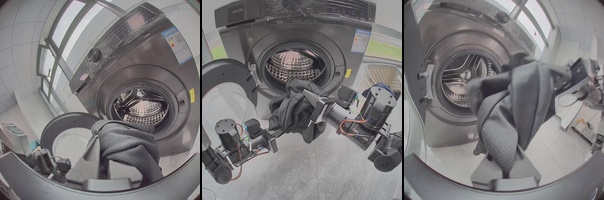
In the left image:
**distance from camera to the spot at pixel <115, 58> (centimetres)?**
20.8 cm

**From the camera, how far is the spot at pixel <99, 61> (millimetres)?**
241 mm

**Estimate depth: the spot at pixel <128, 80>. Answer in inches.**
9.1 in

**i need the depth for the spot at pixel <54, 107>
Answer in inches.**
127.1 in

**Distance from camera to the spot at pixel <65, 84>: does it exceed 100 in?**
Nope

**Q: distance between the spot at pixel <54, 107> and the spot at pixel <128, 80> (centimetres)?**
393.9 cm

